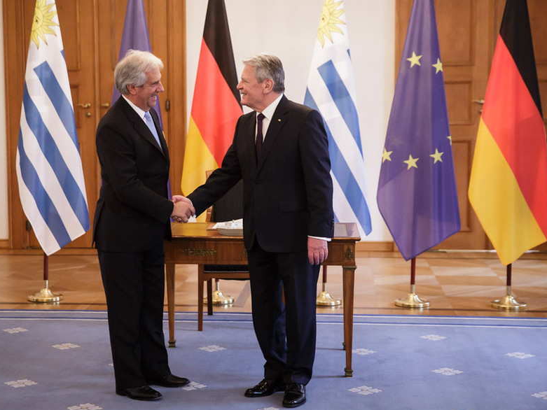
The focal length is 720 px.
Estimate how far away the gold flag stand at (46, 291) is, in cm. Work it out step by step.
Opposite edges: (46, 254), (29, 301)
Real span ≈ 36.1 cm
Span in pixels = sqrt((46 - 29)^2 + (301 - 254)^2) = 50 px
Depth = focal length * real span / span in pixels = 720 * 36.1 / 50 = 519.8 cm
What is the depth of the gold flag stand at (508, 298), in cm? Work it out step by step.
Opposite edges: (509, 263), (509, 310)
Real span ≈ 32.3 cm
Span in pixels = 310 - 263 = 47 px
Depth = focal length * real span / span in pixels = 720 * 32.3 / 47 = 494.8 cm
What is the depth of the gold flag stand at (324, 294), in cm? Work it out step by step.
Opposite edges: (325, 264), (324, 307)
Real span ≈ 29.7 cm
Span in pixels = sqrt((325 - 324)^2 + (307 - 264)^2) = 43 px
Depth = focal length * real span / span in pixels = 720 * 29.7 / 43 = 497.3 cm
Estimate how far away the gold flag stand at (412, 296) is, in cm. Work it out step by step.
Opposite edges: (416, 258), (397, 306)
Real span ≈ 36.1 cm
Span in pixels = sqrt((416 - 397)^2 + (306 - 258)^2) = 52 px
Depth = focal length * real span / span in pixels = 720 * 36.1 / 52 = 499.8 cm
